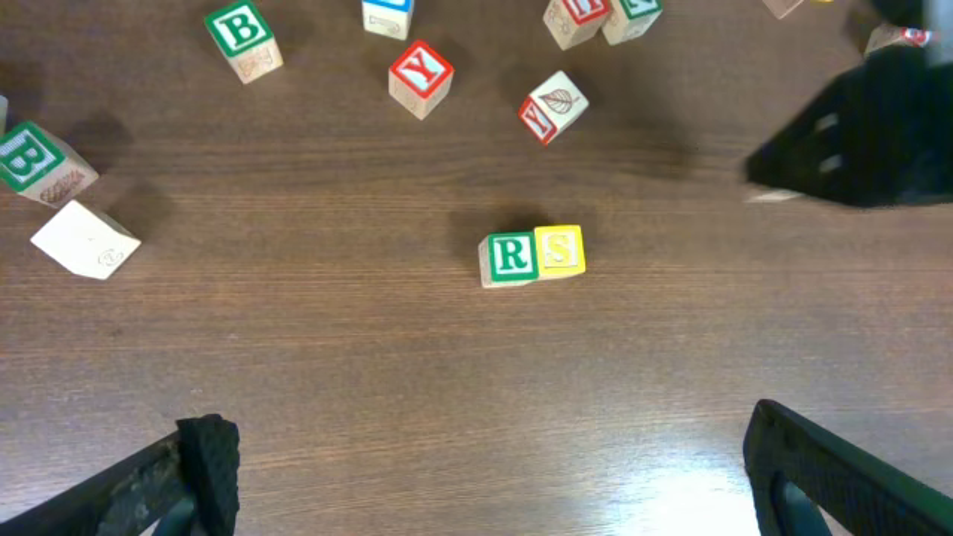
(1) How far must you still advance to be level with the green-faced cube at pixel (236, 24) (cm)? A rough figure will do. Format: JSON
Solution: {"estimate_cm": 25}
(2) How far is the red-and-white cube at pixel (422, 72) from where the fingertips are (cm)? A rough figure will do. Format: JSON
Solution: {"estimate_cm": 26}
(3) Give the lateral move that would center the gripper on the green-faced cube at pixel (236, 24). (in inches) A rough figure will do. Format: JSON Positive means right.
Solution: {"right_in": -6}
